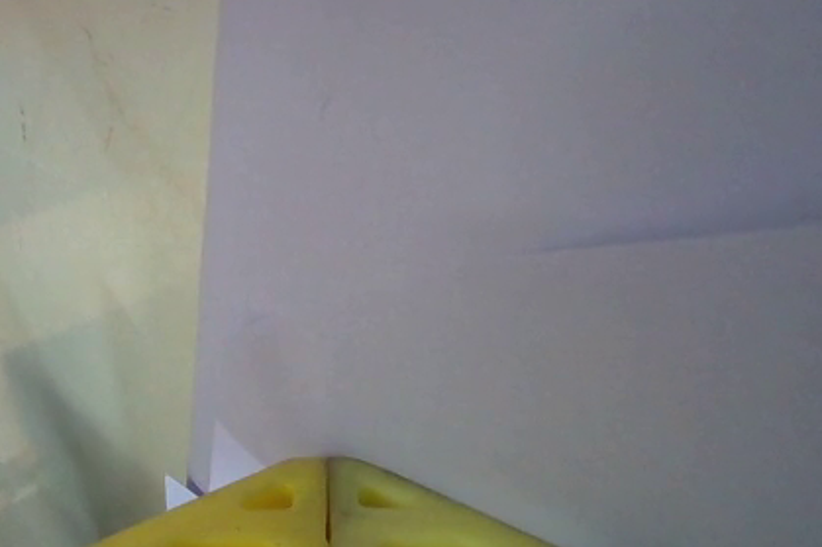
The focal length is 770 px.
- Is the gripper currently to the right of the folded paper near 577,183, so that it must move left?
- no
